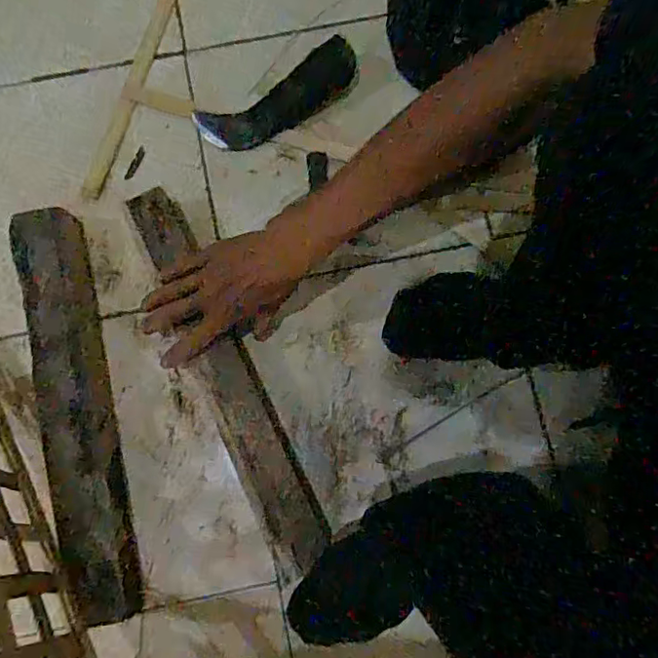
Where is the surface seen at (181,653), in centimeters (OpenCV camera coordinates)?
(-14.2, 31.2, 54.5)

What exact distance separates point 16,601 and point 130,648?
15.9 cm

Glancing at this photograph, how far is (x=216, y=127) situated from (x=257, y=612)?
51.9 cm

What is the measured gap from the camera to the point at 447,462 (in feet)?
1.914

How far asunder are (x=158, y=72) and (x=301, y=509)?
51.0 cm

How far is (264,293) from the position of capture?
592 mm

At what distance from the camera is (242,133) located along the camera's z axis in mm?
631

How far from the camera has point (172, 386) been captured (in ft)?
1.923

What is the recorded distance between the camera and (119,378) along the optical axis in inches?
22.83

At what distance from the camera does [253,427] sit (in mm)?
570

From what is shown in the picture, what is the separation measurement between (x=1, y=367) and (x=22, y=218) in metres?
0.154

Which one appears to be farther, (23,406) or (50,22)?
(50,22)

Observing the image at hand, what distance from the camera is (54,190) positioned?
2.064 feet

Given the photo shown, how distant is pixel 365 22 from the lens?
2.143ft

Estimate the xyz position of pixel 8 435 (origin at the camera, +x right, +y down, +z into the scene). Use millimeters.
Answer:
(-313, 104, 544)

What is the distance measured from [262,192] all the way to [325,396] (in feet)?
0.784

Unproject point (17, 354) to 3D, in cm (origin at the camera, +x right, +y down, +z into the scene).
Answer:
(-32.6, 2.7, 58.0)

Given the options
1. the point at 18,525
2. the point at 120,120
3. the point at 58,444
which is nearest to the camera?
the point at 18,525

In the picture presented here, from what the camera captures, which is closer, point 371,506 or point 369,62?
point 371,506

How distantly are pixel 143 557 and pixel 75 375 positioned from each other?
0.191m

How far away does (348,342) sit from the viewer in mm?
604

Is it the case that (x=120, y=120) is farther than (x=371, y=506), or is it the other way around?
(x=120, y=120)

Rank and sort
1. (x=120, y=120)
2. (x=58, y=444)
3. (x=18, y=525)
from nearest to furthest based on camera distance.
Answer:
1. (x=18, y=525)
2. (x=58, y=444)
3. (x=120, y=120)
